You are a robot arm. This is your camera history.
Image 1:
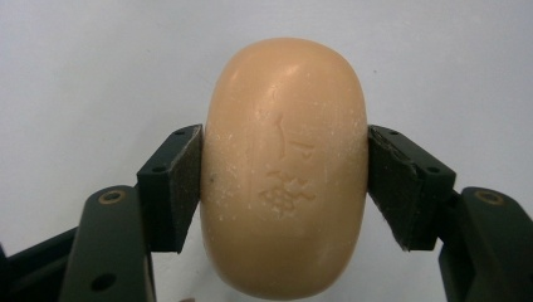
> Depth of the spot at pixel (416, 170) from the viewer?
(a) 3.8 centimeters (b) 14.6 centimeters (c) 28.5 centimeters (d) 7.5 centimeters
d
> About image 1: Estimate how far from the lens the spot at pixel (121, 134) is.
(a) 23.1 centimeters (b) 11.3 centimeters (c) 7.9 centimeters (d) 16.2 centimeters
d
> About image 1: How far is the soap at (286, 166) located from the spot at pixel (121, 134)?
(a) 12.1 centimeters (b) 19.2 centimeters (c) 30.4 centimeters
a
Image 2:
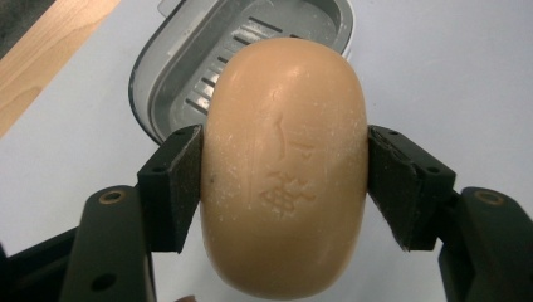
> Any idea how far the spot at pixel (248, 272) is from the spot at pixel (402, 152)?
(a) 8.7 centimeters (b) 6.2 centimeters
b
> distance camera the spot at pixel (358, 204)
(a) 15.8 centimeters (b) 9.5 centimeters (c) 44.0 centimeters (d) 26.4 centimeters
b
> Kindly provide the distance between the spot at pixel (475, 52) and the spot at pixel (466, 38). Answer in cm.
1.2 centimeters
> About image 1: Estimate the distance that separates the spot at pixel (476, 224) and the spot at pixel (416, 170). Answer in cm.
1.9 centimeters
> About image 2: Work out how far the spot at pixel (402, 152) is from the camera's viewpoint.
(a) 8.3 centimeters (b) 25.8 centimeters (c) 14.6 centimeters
a
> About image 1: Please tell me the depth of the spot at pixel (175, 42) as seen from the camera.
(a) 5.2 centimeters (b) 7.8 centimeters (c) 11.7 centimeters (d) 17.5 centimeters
d
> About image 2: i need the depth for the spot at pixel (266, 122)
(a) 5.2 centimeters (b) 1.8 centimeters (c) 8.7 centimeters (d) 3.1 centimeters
c
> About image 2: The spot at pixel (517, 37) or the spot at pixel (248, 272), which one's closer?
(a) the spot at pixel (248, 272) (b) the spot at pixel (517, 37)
a
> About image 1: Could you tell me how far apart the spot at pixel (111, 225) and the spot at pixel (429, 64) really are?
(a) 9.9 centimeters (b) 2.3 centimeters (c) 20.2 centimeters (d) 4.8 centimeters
c
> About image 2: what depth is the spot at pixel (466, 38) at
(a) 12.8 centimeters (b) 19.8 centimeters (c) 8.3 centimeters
b
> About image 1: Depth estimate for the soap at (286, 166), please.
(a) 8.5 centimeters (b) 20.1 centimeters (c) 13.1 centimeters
a
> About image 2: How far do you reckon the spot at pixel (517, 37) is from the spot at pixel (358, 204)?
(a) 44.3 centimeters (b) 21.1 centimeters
b
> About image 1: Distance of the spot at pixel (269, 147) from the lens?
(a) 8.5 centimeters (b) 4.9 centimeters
a
